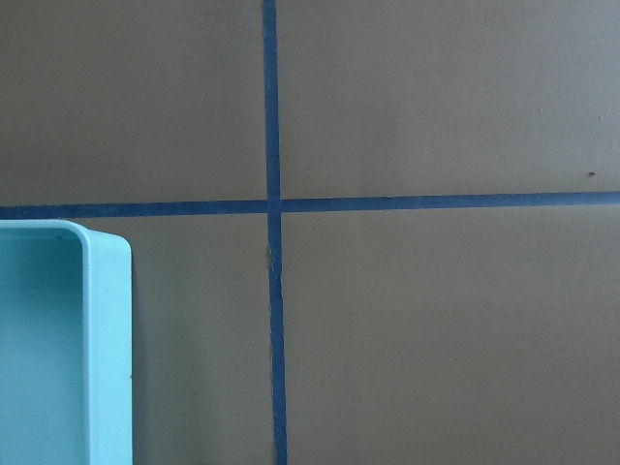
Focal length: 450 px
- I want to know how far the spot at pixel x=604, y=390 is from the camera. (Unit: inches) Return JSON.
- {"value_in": 14.6}
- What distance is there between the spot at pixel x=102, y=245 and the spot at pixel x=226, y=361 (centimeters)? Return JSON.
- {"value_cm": 13.7}
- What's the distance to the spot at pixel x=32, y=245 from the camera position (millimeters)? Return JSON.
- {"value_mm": 325}
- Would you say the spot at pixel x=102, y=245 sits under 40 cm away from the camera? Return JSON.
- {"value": true}
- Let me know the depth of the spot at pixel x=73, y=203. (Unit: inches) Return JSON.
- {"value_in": 13.0}
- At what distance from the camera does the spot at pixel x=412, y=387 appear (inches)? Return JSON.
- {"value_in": 14.0}
